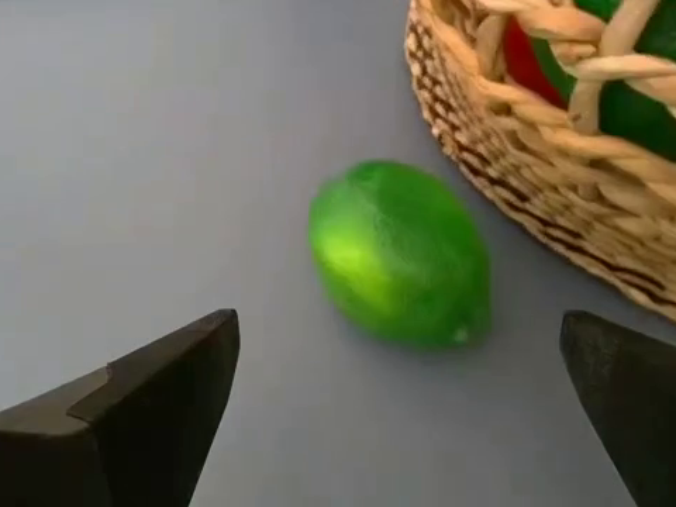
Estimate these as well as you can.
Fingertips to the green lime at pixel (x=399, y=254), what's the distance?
0.025 m
